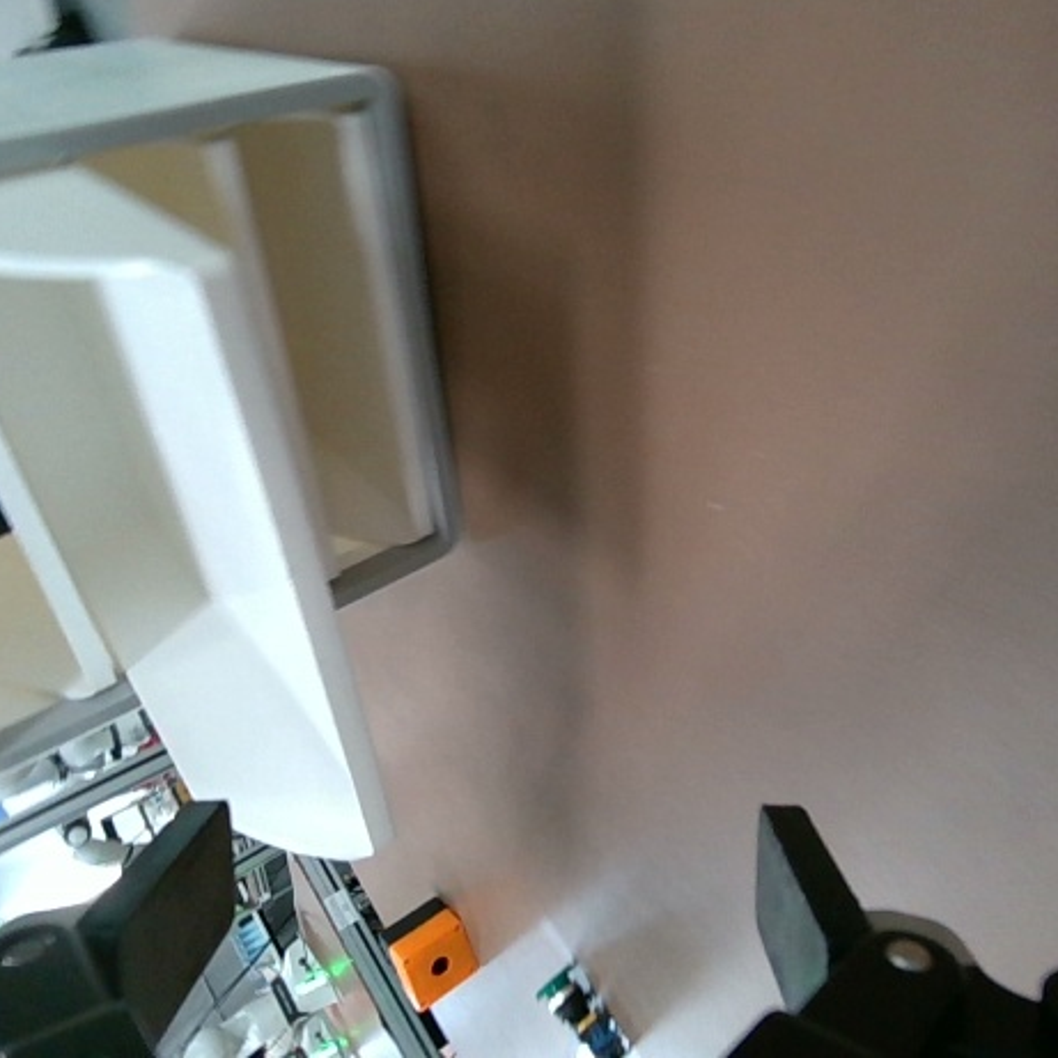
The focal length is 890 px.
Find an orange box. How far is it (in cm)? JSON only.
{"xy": [430, 944], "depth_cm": 98.7}
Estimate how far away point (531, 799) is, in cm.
65.2
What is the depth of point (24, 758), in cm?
44.7
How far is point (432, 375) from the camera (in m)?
0.500
